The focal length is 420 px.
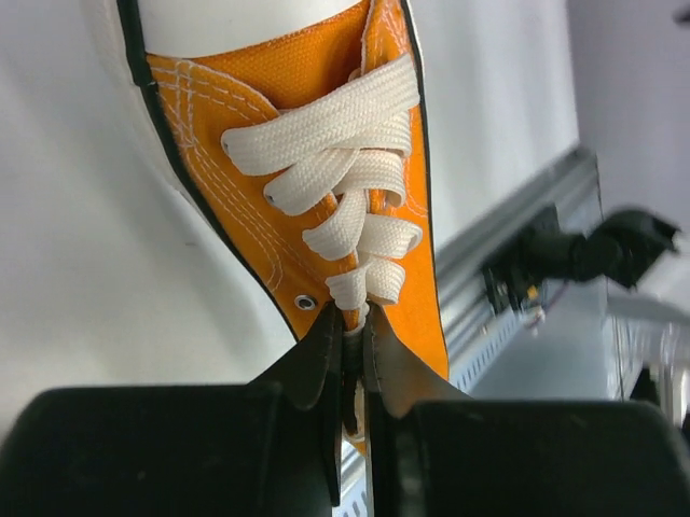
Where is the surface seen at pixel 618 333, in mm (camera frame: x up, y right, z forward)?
(-153, 552, 859)

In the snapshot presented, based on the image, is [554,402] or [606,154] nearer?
[554,402]

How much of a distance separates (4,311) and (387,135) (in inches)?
7.41

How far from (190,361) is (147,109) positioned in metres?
0.182

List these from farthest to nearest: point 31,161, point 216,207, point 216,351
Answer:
1. point 216,351
2. point 31,161
3. point 216,207

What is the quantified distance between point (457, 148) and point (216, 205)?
1.178 ft

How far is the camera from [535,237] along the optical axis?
0.513 metres

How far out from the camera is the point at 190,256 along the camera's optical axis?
24.2 cm

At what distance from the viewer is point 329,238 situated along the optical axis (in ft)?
0.358

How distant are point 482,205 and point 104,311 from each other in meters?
0.386

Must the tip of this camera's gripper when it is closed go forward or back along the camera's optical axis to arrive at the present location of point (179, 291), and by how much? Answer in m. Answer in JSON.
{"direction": "forward", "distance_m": 0.090}

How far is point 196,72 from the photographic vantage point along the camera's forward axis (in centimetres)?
9.1

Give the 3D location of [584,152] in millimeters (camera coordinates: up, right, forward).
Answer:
(179, 392, 698)

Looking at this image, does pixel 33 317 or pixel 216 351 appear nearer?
pixel 33 317

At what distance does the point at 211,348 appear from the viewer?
255 millimetres

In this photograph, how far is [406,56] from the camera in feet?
0.339

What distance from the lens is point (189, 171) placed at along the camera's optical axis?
10.8 cm

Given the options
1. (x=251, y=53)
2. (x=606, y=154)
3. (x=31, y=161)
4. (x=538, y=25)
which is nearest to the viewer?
(x=251, y=53)

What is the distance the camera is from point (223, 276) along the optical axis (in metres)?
0.257

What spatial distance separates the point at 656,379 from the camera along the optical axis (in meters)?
1.228

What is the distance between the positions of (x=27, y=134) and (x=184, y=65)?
0.146 m

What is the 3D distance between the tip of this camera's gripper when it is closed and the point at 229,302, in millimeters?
136

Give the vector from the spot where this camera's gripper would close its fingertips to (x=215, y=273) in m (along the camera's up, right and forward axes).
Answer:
(0.011, -0.082, 0.104)

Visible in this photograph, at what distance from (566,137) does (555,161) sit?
57 millimetres

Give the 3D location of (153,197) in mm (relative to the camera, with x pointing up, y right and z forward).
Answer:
(33, -106, 226)

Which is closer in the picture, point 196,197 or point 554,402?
point 554,402

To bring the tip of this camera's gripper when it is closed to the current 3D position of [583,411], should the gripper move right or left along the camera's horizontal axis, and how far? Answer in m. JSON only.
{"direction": "right", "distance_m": 0.017}
